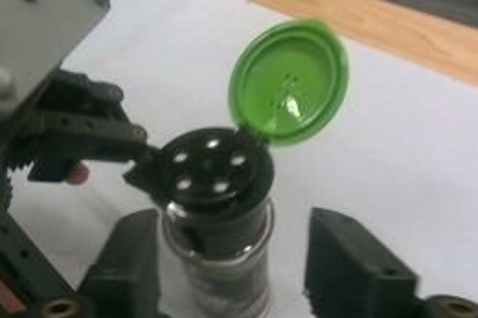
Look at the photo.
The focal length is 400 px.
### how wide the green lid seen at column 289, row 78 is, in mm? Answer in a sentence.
Edge to edge, the green lid seen at column 289, row 78 spans 40 millimetres.

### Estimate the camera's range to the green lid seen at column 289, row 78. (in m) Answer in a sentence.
The z-distance from the camera to the green lid seen at column 289, row 78 is 0.135 metres.

